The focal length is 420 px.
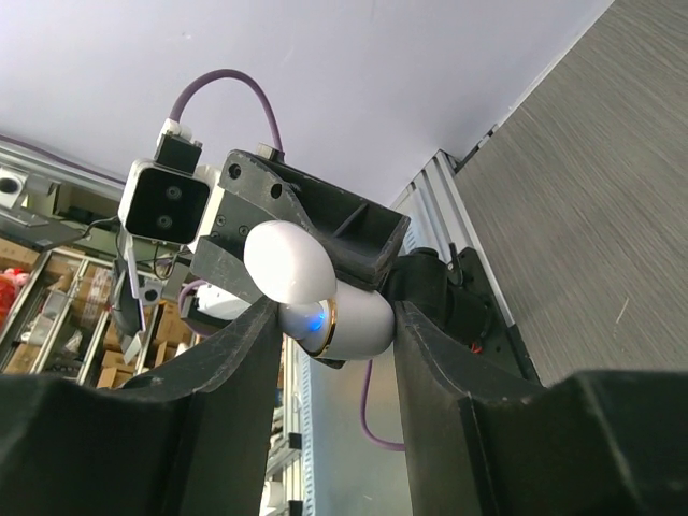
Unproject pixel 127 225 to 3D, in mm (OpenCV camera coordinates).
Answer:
(-121, -18, 232)

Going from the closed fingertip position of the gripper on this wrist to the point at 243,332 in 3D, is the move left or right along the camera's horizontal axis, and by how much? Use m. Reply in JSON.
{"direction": "left", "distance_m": 0.022}

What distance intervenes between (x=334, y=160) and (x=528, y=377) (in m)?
0.438

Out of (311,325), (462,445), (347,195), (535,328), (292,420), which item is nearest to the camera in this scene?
(462,445)

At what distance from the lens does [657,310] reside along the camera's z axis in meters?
0.338

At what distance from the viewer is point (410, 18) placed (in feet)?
1.768

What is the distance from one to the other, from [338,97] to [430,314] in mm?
366

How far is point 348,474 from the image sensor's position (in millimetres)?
637

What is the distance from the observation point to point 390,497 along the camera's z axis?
21.38 inches

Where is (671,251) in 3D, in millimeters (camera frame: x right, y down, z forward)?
(268, -5, 342)

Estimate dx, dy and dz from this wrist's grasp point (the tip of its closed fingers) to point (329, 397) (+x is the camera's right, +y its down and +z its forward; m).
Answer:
(-0.026, 0.234, 0.609)

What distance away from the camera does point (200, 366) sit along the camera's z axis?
82 mm

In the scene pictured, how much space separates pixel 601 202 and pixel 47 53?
2.212 feet

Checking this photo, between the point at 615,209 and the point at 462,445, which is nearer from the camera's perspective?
the point at 462,445

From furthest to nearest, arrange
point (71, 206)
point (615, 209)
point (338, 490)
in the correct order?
1. point (71, 206)
2. point (338, 490)
3. point (615, 209)

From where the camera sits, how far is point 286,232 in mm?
133

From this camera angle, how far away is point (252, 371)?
0.326 feet

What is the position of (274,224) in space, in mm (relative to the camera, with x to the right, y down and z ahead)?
(-24, -11, 140)

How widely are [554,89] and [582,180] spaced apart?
5.66 inches

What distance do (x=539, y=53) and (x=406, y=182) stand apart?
27.2cm

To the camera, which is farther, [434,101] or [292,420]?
[292,420]

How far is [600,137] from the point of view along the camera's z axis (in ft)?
1.420

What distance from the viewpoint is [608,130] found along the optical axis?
1.399ft

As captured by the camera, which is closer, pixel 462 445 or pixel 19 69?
pixel 462 445

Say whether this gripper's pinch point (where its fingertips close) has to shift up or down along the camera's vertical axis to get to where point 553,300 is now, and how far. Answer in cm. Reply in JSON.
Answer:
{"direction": "down", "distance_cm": 2.6}

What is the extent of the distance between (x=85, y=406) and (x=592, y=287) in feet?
1.424

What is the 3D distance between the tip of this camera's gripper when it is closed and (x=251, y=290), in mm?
71
